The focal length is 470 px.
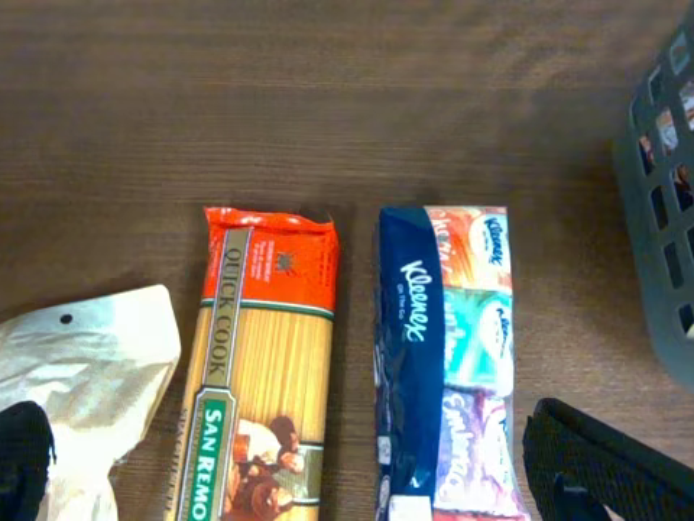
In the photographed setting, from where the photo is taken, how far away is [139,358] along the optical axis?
280 mm

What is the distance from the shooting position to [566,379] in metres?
0.303

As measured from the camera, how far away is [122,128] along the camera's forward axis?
367 mm

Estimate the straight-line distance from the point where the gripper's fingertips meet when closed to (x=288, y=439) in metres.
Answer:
0.174

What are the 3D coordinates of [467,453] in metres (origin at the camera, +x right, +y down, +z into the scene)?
(0.055, 0.089, 0.223)

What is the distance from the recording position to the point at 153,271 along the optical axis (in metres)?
0.321

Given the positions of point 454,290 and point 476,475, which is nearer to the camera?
point 476,475

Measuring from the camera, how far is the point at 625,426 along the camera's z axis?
11.57 inches

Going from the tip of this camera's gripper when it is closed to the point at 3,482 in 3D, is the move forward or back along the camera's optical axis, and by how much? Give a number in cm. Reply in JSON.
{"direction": "back", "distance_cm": 2.2}

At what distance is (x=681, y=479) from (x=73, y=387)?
0.920 ft

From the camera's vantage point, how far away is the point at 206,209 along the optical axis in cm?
31.2

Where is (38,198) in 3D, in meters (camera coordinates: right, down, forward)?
(-0.240, -0.048, 0.341)

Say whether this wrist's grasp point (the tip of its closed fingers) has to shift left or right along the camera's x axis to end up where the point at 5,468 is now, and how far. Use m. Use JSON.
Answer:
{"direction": "left", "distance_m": 0.046}

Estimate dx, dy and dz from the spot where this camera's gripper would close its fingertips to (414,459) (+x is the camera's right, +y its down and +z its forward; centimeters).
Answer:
(4.1, 5.9, 12.9)

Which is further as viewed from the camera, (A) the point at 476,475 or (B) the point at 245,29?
(B) the point at 245,29

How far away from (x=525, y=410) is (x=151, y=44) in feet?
1.353

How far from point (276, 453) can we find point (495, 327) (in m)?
0.133

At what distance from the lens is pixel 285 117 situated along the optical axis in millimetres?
372

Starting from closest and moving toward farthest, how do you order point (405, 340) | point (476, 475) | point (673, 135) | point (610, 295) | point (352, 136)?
point (476, 475), point (405, 340), point (673, 135), point (610, 295), point (352, 136)

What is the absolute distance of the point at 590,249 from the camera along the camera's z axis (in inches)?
13.22

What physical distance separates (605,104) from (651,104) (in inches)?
3.26

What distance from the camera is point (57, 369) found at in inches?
10.35

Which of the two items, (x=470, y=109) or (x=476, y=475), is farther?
(x=470, y=109)

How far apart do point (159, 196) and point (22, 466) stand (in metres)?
0.292

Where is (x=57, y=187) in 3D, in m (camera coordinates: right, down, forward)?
(-0.227, -0.057, 0.345)

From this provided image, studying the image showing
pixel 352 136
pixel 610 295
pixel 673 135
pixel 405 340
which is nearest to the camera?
pixel 405 340
